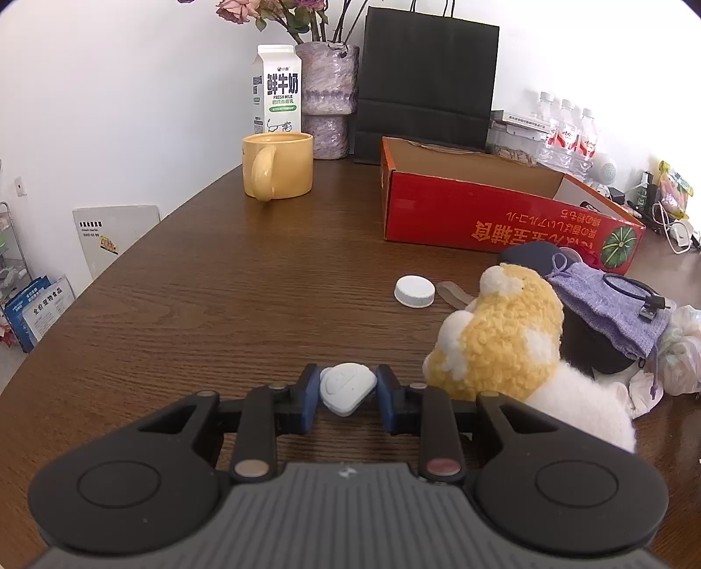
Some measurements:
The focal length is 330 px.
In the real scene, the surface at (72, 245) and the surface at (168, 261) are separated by 108.9 centimetres, point to point.
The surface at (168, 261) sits 26.8 centimetres from the camera.
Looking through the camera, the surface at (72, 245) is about 89.7 centimetres away.
